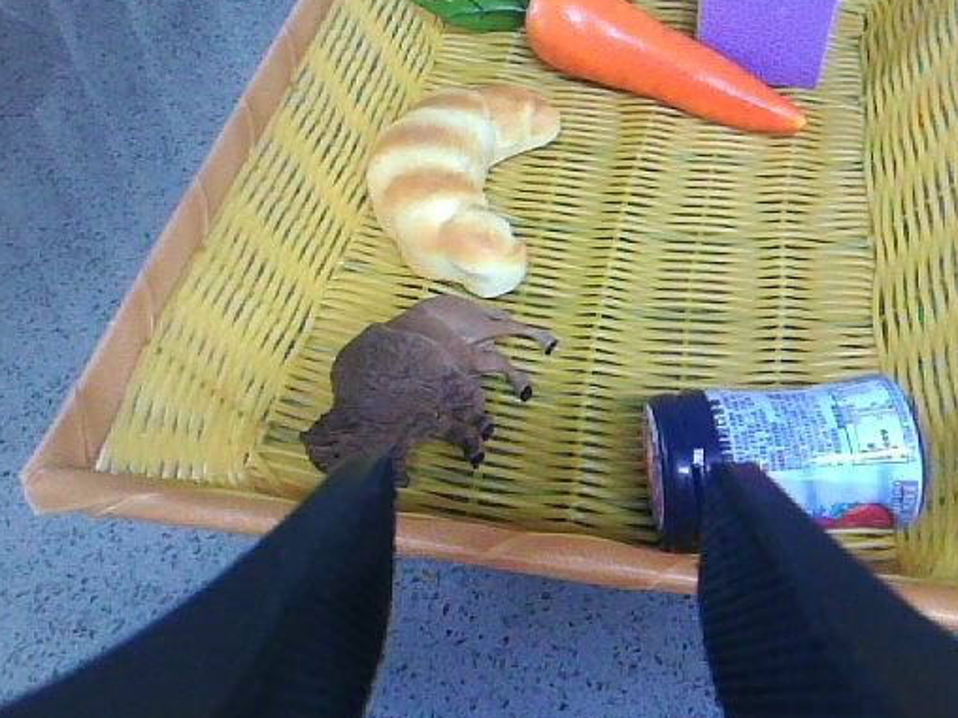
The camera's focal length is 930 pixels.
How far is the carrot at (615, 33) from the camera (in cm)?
42.2
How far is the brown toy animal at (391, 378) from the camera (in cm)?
33.4
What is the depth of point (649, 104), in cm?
44.4
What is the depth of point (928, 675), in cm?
7.0
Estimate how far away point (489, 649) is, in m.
0.300
